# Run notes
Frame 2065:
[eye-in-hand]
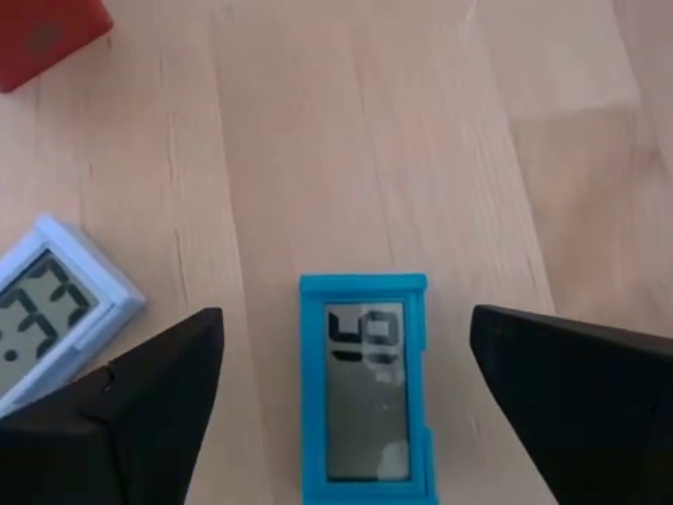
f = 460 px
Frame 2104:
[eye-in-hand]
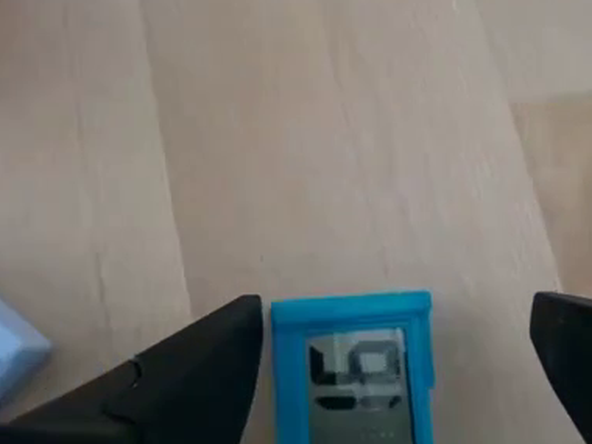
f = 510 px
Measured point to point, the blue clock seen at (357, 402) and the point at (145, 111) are 9 centimetres apart.
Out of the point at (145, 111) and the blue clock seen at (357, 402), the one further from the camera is the point at (145, 111).
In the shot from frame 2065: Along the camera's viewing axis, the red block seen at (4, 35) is 13 centimetres out.
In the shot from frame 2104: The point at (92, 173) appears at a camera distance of 12 centimetres.
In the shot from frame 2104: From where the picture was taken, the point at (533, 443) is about 12 centimetres away.
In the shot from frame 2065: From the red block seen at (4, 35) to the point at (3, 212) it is 5 centimetres.
